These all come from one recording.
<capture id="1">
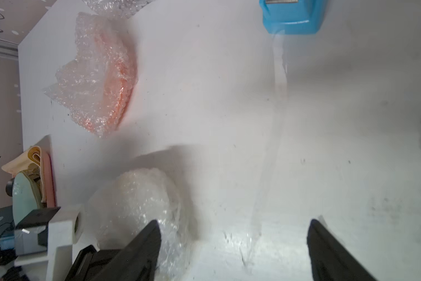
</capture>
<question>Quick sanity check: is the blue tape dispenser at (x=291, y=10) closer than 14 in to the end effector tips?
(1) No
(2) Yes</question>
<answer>2</answer>
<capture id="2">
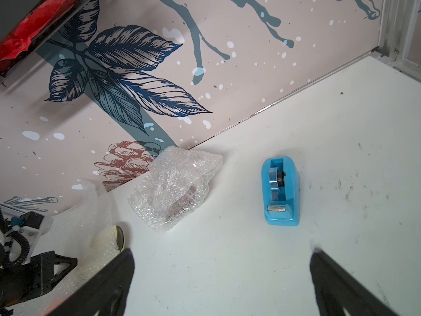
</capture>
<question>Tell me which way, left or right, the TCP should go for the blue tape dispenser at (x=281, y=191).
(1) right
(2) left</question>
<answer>1</answer>
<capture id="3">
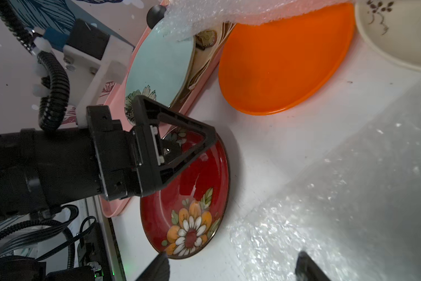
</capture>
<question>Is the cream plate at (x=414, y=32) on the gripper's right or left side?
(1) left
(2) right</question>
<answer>2</answer>
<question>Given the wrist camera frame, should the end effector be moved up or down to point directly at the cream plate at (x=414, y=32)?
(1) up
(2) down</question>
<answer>1</answer>
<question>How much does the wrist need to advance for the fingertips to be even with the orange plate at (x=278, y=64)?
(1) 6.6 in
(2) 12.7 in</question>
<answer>1</answer>
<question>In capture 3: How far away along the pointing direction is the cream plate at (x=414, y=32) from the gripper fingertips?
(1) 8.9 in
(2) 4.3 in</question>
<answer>2</answer>
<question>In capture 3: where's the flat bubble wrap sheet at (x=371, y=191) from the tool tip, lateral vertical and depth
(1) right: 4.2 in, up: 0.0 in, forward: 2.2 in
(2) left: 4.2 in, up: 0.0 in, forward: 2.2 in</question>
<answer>1</answer>
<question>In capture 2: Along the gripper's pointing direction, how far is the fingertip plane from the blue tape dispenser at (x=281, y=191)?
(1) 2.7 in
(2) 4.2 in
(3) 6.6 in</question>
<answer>3</answer>
